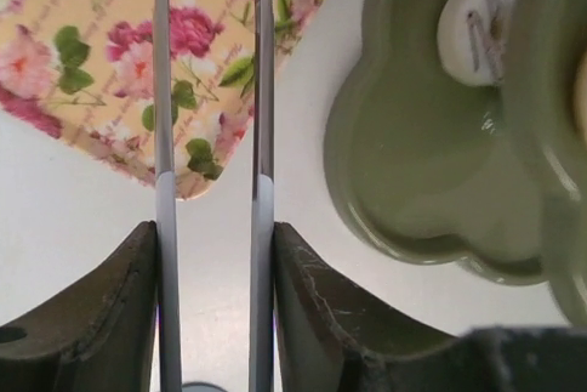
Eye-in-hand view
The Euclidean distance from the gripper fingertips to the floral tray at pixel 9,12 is 20.1 cm.
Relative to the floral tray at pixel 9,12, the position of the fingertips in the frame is lower.
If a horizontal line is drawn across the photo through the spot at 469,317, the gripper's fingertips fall above it.
